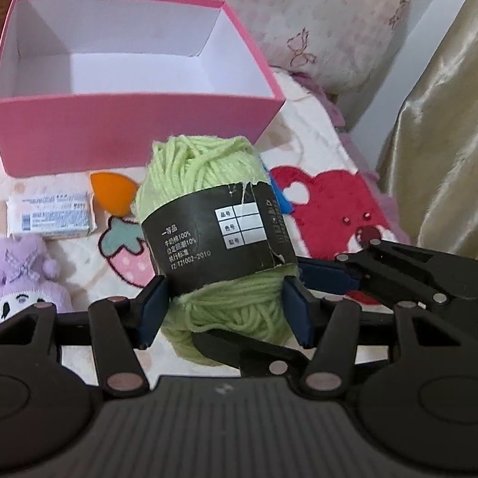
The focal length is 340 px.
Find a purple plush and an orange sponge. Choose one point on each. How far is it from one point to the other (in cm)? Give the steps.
Purple plush: at (24, 283), depth ~ 22.6 cm
Orange sponge: at (113, 193), depth ~ 30.1 cm
Gap in the image plane ~ 8.9 cm
Depth gap = 30.1 - 22.6 = 7.5 cm
Distance = sqrt(gap in the image plane**2 + depth gap**2) = sqrt(8.9**2 + 7.5**2) = 11.6 cm
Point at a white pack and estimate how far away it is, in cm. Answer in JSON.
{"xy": [51, 215], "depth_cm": 27.9}
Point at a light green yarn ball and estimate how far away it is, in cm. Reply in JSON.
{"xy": [214, 197], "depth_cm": 14.7}
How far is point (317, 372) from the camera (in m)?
0.062
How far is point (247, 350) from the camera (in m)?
0.122
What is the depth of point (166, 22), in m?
0.410
